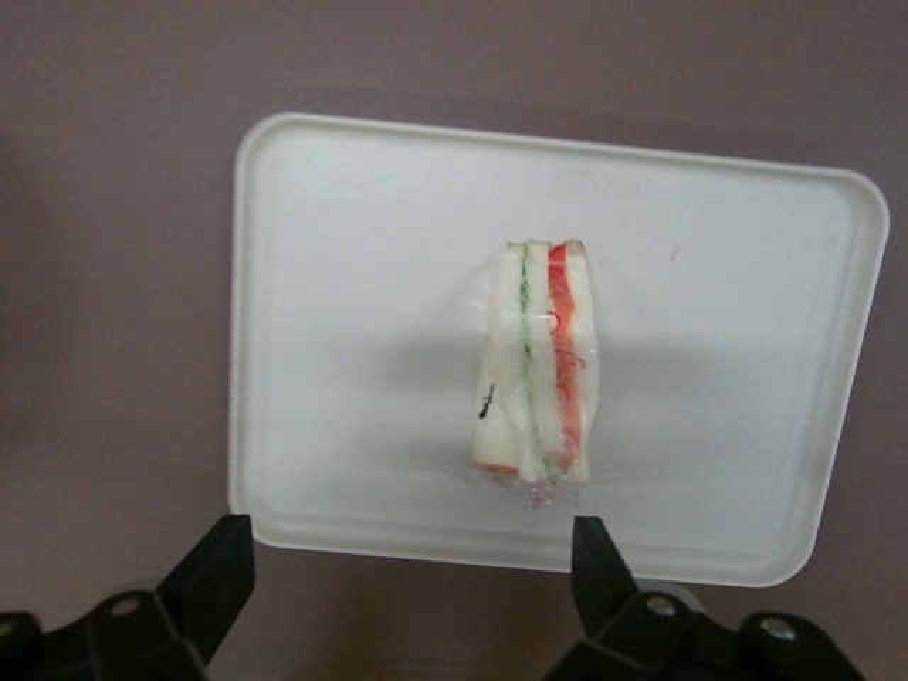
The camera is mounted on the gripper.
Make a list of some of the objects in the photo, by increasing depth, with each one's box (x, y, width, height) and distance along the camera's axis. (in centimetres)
wrapped sandwich: [474, 240, 125, 265], 31.9 cm
white plastic tray: [230, 114, 658, 472], 33.1 cm

